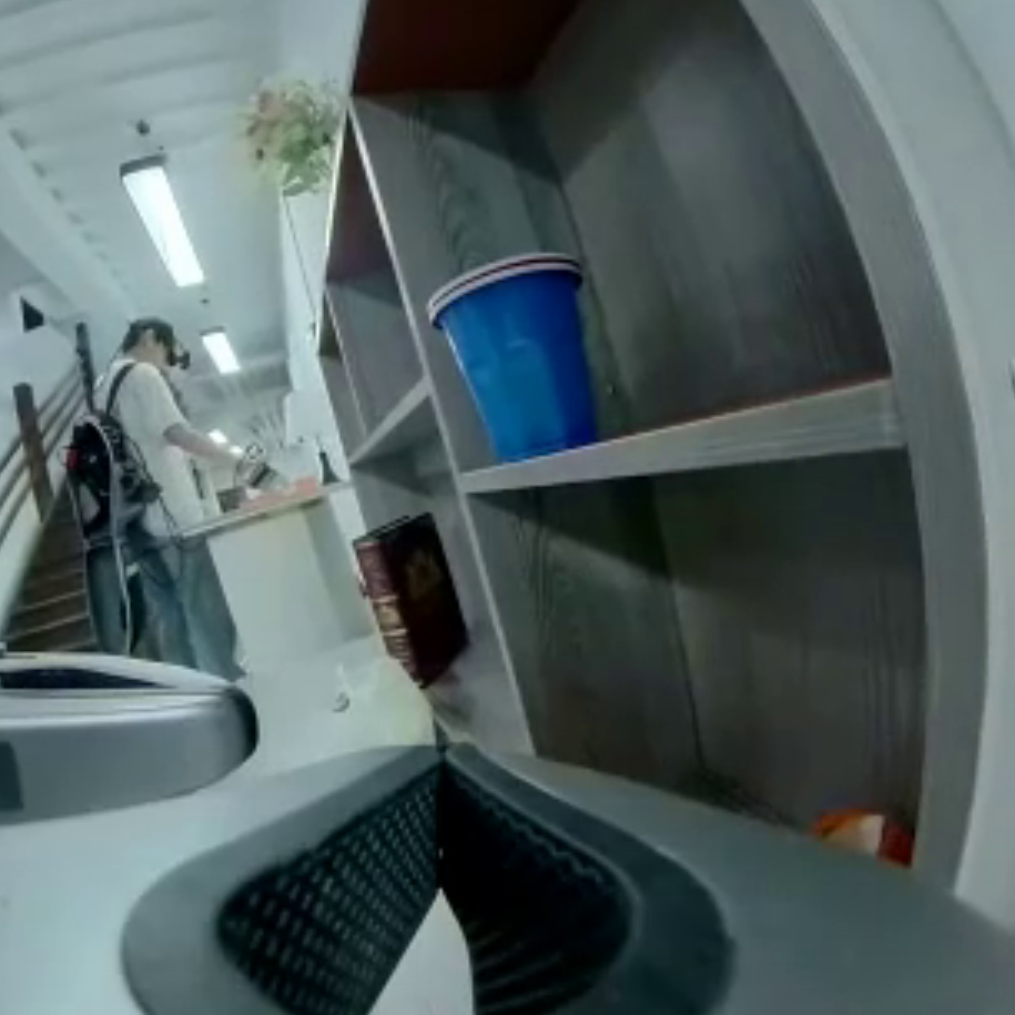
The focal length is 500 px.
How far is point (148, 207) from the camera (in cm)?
185.9
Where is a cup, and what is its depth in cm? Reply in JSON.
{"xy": [520, 354], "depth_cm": 20.8}
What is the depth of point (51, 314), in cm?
348.4
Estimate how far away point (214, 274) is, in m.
3.160
